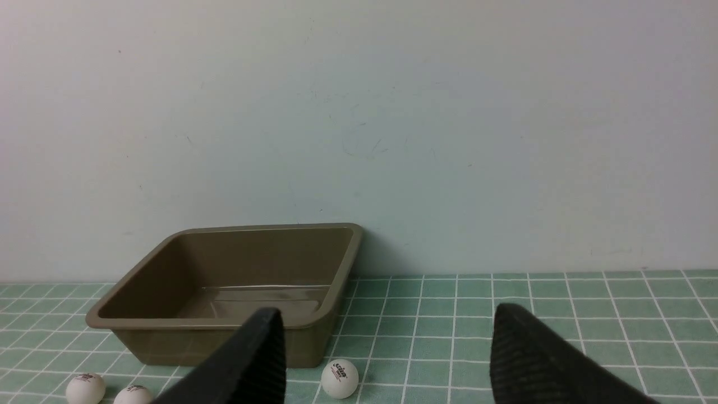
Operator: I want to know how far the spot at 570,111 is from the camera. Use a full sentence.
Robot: From the viewpoint of this photo, the spot at 570,111 is 59.9 centimeters away.
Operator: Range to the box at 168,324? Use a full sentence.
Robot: As far as I can tell, the box at 168,324 is 56.4 centimeters from the camera.
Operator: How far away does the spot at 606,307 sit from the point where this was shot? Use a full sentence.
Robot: Measured from the camera, the spot at 606,307 is 62.3 centimeters away.
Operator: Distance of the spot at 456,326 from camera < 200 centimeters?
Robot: Yes
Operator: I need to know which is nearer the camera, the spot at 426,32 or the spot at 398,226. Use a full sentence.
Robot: Of the spot at 426,32 and the spot at 398,226, the camera is closer to the spot at 426,32.
